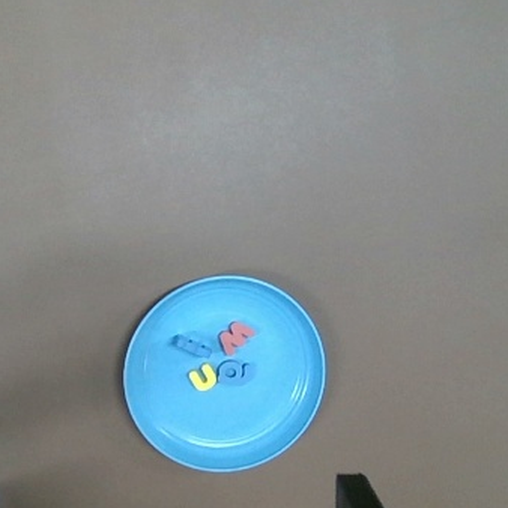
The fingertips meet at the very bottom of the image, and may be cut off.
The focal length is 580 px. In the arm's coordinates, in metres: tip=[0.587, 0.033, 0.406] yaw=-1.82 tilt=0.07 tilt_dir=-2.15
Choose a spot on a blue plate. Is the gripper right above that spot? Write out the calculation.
Blue plate: pixel (226, 356)
Going straight down, the gripper lands at: (161, 276)
Gap right in the picture: about 0.062 m
Gap up in the picture: about -0.081 m
Picture right, in the arm's axes = (cos(yaw), sin(yaw)) = (cos(-1.82), sin(-1.82)) = (-0.247, -0.969)
Picture up, in the arm's axes = (-sin(yaw), cos(yaw)) = (0.969, -0.247)
Move = gap right * picture right + gap up * picture up = 0.062 * (-0.247, -0.969) + (-0.081) * (0.969, -0.247) = (-0.094, -0.040) m
Target = tip + move = (0.587, 0.033) + (-0.094, -0.040) = (0.493, -0.007) m
Distance to move = sqrt((-0.094)^2 + (-0.040)^2) = 0.102 m
Lined up (within 0.02 m)? 0.102 >= 0.02, so no
